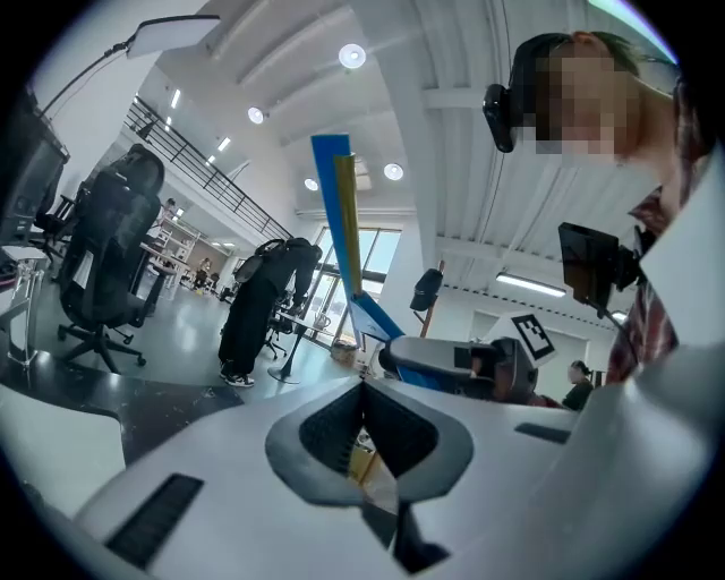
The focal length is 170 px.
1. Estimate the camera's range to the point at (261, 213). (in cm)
499.8
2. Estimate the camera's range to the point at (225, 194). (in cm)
412.9
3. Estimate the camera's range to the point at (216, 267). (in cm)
528.0
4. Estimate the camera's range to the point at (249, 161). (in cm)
417.7
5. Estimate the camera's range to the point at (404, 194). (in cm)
472.5
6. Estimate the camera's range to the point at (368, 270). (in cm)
509.3
